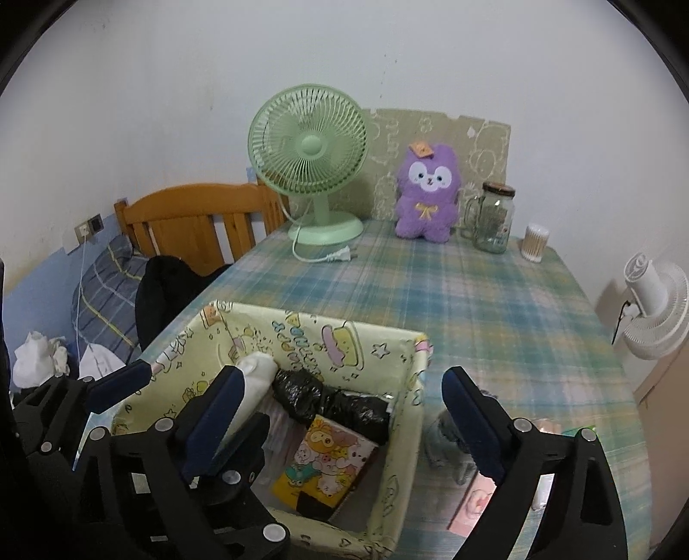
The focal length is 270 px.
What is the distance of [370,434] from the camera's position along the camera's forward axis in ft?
0.607

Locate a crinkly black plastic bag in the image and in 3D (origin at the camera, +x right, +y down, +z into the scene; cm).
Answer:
(332, 399), at (-0.8, 8.5, 21.0)

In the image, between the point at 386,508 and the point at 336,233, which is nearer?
the point at 386,508

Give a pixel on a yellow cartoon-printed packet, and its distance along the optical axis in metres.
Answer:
(327, 468), 0.154 metres

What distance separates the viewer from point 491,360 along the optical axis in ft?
0.901

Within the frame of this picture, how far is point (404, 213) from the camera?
525 mm

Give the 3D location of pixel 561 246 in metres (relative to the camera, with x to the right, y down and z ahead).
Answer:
(0.583, -0.133, 0.517)

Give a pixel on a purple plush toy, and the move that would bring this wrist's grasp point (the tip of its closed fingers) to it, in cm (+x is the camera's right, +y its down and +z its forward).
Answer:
[429, 194], offset (17.4, -24.2, 35.8)

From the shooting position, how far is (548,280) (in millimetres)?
403

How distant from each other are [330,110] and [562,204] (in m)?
0.580

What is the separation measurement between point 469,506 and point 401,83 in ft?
2.309

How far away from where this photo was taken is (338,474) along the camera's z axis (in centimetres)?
15.0

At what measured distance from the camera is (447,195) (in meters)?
0.486

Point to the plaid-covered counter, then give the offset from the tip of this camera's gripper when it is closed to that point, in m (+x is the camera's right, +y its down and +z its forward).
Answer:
(495,302), offset (0.237, -0.028, 0.233)

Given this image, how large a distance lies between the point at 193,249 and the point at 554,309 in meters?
1.075

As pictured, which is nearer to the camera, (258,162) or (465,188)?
(258,162)

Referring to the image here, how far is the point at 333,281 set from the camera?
1.410ft

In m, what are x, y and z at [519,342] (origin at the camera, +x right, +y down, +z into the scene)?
(0.234, 0.061, 0.290)

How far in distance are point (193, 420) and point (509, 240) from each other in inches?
26.59

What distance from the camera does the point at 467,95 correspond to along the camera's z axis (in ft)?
1.336

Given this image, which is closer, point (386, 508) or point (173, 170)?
point (386, 508)
